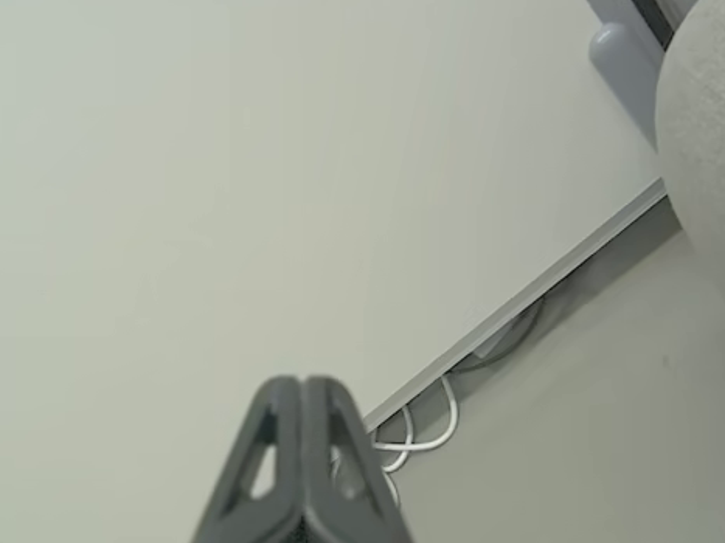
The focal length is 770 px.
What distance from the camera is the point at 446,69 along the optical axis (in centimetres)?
69.9

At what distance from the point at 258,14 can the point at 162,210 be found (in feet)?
0.630

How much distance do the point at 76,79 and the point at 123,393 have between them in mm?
319

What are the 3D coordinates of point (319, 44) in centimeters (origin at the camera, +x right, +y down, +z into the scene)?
(-3.9, -19.2, 67.1)

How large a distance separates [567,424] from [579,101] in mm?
306

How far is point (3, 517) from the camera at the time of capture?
822mm

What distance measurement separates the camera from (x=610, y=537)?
2.074 ft

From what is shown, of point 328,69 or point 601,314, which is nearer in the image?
point 328,69

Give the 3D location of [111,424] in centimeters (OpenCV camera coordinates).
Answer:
(-27.4, 16.5, 79.3)

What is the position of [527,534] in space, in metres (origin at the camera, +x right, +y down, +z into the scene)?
(0.151, 0.243, 0.690)

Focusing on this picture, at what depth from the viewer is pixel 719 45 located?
0.385 metres

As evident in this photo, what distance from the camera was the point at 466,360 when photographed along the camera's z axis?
3.009ft

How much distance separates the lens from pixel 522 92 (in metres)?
0.721

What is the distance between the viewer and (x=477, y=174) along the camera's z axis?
29.33 inches

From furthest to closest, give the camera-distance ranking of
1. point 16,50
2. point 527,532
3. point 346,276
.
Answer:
point 346,276 > point 527,532 > point 16,50

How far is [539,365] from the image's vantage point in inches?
32.75

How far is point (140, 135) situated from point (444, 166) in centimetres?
28.0

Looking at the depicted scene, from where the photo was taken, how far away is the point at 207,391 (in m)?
0.797

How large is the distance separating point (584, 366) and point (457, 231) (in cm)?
19.2

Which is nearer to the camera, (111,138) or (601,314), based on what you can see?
(111,138)

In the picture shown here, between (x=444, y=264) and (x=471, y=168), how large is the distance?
0.327ft

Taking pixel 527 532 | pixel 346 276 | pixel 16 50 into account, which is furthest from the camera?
pixel 346 276

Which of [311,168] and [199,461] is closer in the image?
[311,168]
